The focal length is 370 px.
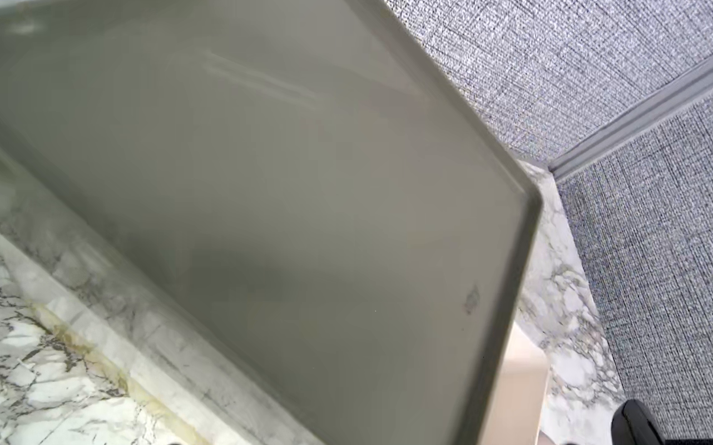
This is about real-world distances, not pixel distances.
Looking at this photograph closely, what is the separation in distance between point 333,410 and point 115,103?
0.374 feet

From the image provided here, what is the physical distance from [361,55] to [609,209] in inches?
28.75

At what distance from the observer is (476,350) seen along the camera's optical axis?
162 millimetres

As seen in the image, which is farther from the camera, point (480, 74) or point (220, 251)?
point (480, 74)

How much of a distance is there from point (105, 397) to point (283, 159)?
0.22m

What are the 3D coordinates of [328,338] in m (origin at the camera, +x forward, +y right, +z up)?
(0.126, -0.010, -0.038)

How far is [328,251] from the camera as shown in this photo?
0.457ft

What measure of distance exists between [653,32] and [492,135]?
1.738 ft

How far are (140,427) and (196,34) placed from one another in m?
0.24

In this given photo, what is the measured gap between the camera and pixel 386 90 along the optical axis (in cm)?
20.0

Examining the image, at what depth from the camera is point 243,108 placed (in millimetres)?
144

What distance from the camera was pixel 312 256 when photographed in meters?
0.13

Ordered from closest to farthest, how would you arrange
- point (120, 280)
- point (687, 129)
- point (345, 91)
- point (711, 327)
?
point (120, 280) < point (345, 91) < point (711, 327) < point (687, 129)

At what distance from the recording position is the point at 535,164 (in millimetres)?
793

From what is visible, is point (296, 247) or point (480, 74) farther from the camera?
point (480, 74)

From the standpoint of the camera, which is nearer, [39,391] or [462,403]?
[462,403]

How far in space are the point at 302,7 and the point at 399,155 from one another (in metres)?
0.08

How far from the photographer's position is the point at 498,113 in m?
0.67

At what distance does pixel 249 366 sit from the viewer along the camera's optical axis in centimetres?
11.0

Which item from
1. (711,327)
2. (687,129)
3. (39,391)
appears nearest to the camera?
(39,391)

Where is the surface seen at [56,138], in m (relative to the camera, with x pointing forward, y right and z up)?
(0.105, -0.083, 0.022)

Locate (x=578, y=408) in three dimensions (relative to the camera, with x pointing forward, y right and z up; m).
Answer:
(0.523, 0.322, -0.254)

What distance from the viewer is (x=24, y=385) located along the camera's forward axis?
230 mm
